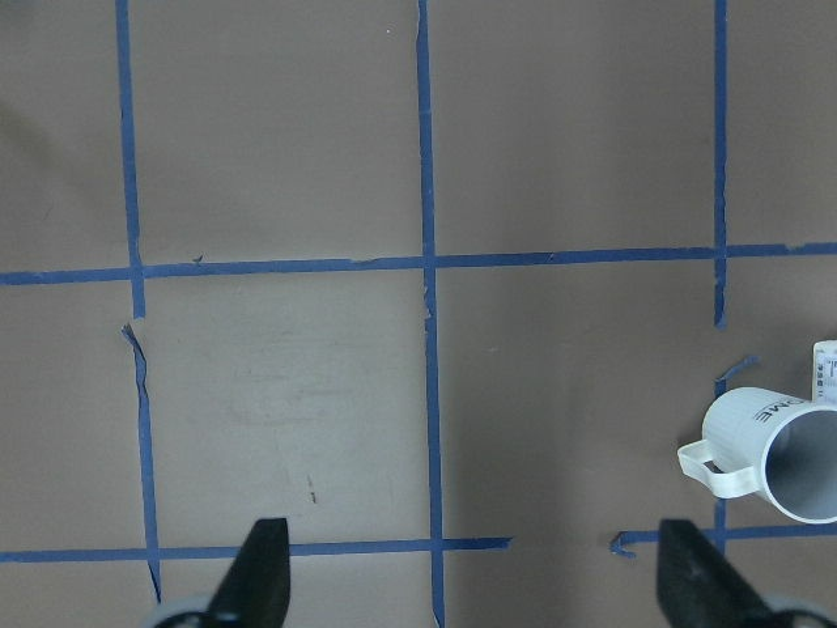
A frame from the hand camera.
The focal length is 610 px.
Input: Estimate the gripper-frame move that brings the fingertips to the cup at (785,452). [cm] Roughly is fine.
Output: The fingertips will meet the cup at (785,452) after a gripper-frame move of 29 cm to the right, 9 cm down and 33 cm forward.
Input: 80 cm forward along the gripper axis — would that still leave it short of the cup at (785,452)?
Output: No.
